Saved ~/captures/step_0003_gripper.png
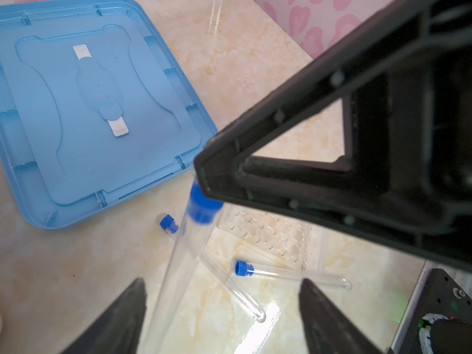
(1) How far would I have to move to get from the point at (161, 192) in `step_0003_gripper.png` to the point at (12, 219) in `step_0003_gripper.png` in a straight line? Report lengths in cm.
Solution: 15.5 cm
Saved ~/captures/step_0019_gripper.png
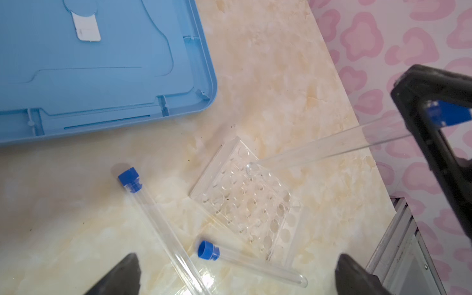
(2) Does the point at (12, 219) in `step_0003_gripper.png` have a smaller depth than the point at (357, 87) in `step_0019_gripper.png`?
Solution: yes
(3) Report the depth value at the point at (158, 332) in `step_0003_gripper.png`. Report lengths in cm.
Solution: 20.1 cm
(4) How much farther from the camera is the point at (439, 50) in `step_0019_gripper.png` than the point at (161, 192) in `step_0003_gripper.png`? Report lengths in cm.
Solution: 12.6 cm
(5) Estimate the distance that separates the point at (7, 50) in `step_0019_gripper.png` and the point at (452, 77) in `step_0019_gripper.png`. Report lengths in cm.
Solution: 29.9 cm
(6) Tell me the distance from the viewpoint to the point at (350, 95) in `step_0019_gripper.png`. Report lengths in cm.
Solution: 51.1 cm
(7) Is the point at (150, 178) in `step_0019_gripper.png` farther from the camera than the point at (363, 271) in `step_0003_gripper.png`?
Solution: no
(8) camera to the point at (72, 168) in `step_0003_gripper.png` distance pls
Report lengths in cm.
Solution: 22.5 cm
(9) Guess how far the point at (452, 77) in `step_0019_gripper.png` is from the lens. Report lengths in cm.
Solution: 10.0 cm
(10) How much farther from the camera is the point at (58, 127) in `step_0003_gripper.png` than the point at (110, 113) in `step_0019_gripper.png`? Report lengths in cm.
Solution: 3.3 cm
